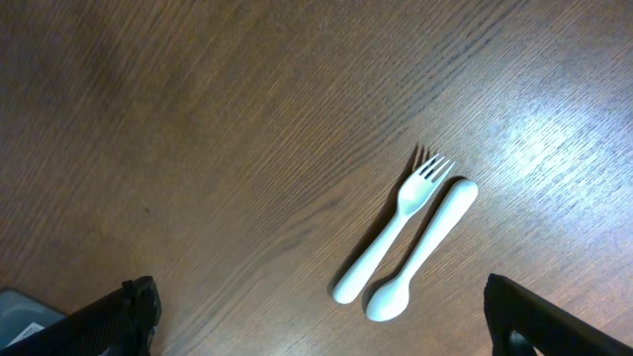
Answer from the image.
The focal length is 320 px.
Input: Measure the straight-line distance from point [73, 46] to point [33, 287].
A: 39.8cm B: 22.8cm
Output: B
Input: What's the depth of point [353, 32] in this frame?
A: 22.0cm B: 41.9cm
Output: A
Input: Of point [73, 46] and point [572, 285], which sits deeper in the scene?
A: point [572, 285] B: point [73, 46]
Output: A
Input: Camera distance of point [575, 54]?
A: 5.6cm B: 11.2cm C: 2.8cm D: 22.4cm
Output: D
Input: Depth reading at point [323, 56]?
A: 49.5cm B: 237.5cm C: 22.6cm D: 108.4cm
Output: C
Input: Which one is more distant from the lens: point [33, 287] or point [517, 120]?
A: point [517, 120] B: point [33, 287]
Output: B
